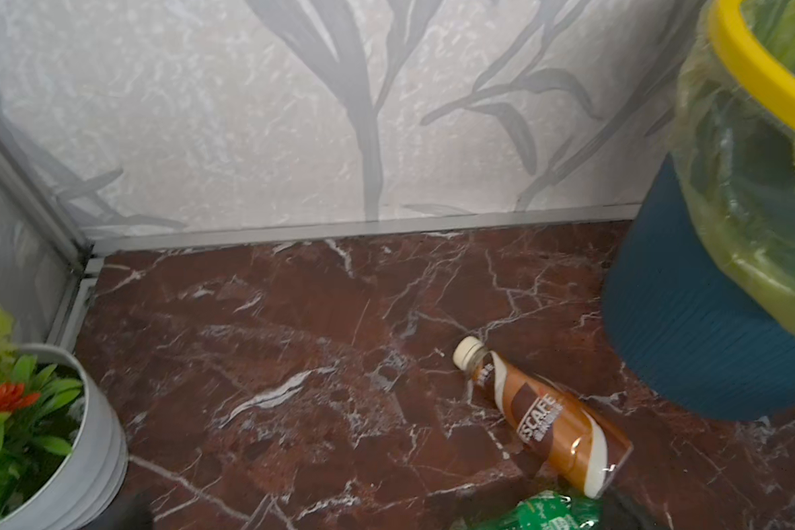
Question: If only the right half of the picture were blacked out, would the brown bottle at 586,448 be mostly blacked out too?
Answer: Yes

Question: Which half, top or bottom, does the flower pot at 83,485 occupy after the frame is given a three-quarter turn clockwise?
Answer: Bottom

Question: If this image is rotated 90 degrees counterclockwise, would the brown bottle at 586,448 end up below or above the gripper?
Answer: Above

